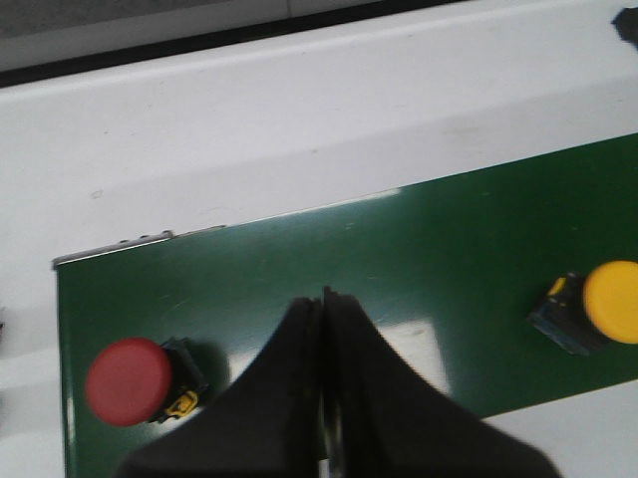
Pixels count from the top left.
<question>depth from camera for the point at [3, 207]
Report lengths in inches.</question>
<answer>roughly 15.6 in</answer>
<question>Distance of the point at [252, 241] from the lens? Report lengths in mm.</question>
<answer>roughly 312 mm</answer>
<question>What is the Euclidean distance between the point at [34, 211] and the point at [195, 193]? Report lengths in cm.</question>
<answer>roughly 12.9 cm</answer>
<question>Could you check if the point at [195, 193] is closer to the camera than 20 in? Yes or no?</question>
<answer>yes</answer>
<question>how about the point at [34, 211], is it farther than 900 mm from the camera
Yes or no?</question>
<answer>no</answer>
